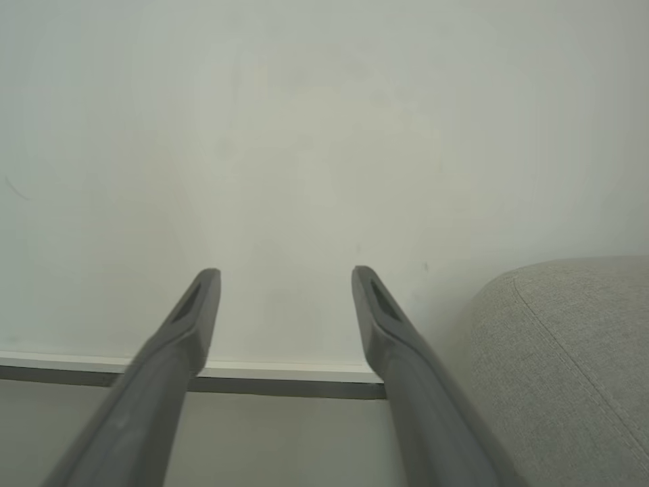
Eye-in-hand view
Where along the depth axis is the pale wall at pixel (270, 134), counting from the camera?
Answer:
37.2 cm.
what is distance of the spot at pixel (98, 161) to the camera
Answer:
38.6 cm.
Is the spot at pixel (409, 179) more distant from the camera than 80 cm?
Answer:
Nope.
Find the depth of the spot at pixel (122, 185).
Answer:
39.7 cm.
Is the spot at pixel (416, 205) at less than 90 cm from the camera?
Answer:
Yep.
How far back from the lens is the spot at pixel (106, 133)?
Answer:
37.4 cm.
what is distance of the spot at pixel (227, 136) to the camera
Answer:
37.3 cm.
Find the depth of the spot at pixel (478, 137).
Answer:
36.8 cm.
